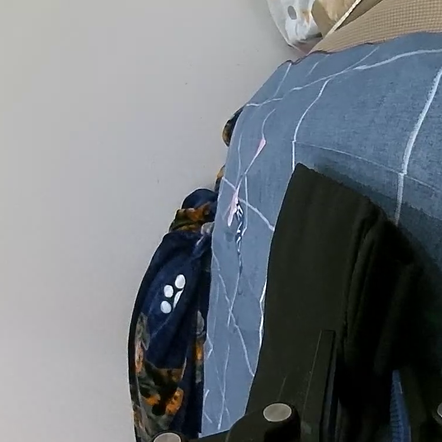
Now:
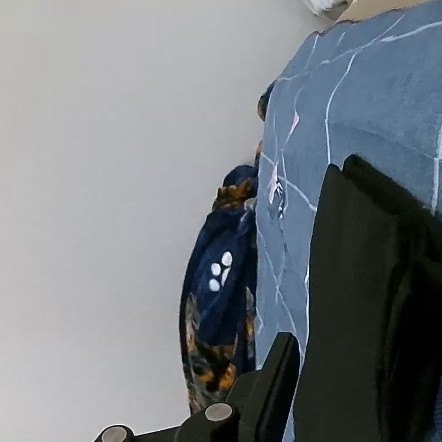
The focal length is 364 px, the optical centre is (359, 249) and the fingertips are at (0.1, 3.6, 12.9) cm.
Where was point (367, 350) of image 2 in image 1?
[328, 353]
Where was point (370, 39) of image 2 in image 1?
[343, 68]
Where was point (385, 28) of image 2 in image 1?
[358, 58]
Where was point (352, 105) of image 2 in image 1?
[322, 124]
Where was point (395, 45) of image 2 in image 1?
[368, 72]
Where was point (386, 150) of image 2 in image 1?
[353, 167]
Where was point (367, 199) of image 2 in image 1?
[332, 197]
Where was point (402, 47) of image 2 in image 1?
[375, 74]
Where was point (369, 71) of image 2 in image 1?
[341, 95]
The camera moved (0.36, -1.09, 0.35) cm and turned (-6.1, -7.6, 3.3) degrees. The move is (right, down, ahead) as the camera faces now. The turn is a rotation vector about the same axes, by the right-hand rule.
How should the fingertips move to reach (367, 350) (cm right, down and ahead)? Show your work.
Match in image 1: (328, 353)
Lens distortion: small
Without the rotation = (328, 353) rotated by (6.1, 7.6, -3.3) degrees = (381, 312)
Parallax in y = 312 - 350 = -38 px
Pixels from centre = 312 - 249 = 63 px
Depth = (focal length * move down - pixels from centre * move ahead) / parallax = (364 * (-1.09) - 63 * 0.35) / (-38) = (-396.76 - 22.05) / (-38) = -418.81 / (-38) = 11.0 cm
Right of the camera = (x - centre x) * depth / focal length = (367 - 359) * 11.0 / 364 = 0.2 cm
Down from the camera = (y - centre y) * depth / focal length = (350 - 249) * 11.0 / 364 = 3.1 cm
From the fingertips = (right, down, depth) - fingertips = (0.2, 3.1, 11.0) - (0.1, 3.6, 12.9) = (0.1, -0.5, -1.9) cm
Between the fingers? yes
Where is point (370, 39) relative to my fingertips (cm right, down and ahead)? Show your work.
Match in image 1: (343, 68)
Lens distortion: too large to triangulate
Depth by eye: about 20.8 cm
Right of the camera: about 0.7 cm
Down from the camera: about -13.6 cm
From the fingertips = (right, down, depth) - fingertips = (0.7, -13.6, 20.8) - (0.1, 3.6, 12.9) = (0.6, -17.2, 7.9) cm
Between the fingers? no
